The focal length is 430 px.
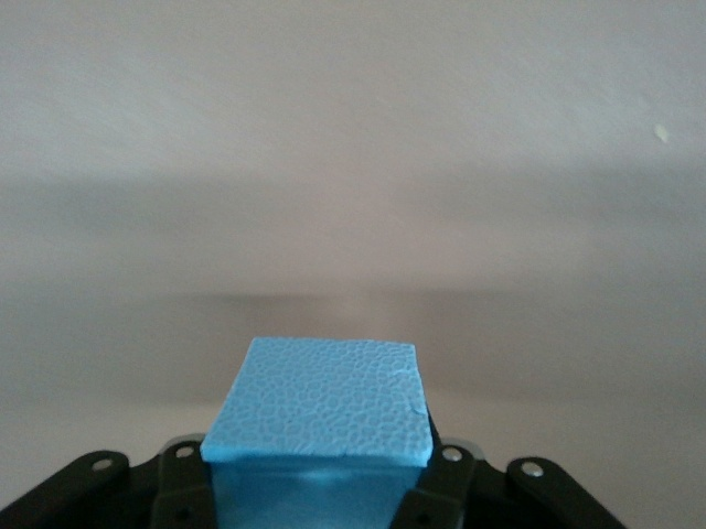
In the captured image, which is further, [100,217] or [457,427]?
[457,427]

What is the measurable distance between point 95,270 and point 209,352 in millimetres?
80

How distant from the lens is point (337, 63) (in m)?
0.214

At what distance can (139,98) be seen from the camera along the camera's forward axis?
0.722 ft

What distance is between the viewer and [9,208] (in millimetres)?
236

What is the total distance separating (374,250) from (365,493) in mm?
147

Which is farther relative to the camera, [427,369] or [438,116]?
[427,369]

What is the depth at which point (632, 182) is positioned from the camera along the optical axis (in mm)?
224

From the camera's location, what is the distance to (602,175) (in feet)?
0.734

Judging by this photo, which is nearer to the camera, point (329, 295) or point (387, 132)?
point (387, 132)

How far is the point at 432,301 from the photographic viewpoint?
24.3cm

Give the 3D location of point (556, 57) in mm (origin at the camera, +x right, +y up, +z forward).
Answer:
(99, 105, 210)

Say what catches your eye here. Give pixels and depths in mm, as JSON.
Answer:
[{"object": "blue block", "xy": [317, 400], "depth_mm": 121}]

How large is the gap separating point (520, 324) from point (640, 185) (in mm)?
97

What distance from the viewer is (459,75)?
21.4 cm

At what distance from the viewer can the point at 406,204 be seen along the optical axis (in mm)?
230

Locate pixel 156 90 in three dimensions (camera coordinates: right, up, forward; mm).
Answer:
(-103, 92, 219)

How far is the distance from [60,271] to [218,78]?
5.65 inches
